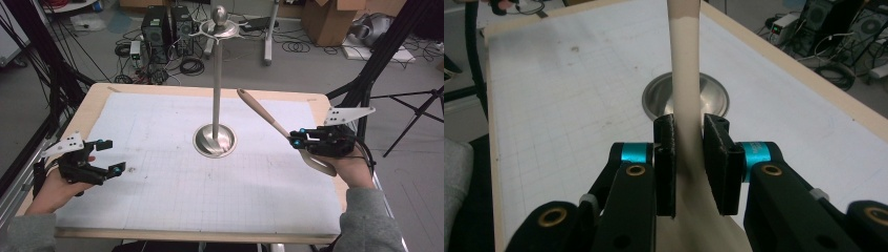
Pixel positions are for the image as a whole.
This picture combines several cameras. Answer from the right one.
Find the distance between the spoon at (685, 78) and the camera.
9.4cm.

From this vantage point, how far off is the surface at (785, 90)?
It's about 40.2cm away.

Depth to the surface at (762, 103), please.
It's about 38.0cm away.

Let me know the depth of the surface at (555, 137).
Somewhere near 34.1cm.

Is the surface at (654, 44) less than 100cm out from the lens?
Yep.

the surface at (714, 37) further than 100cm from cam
Nope.

